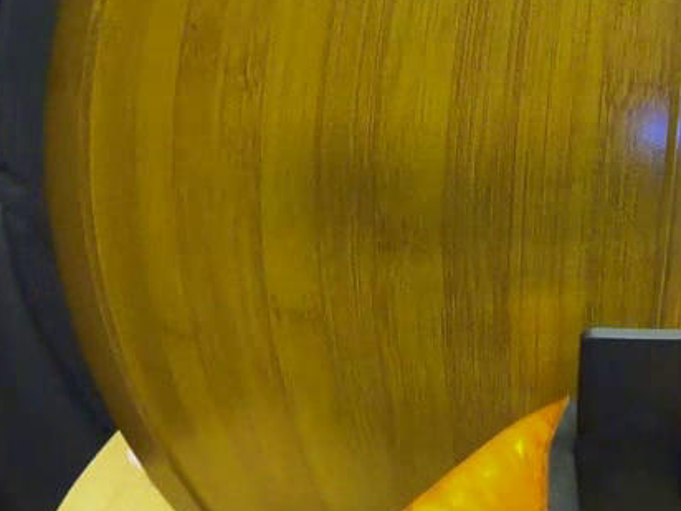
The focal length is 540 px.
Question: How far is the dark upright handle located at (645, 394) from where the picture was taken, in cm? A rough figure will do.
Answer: 10

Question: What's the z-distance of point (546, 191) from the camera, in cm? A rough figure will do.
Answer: 13

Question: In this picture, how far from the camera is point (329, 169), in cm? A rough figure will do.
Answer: 16

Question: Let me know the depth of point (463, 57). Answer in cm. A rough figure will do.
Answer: 13

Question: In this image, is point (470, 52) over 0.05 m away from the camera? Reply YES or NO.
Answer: YES

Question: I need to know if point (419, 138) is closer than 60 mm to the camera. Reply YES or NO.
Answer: NO

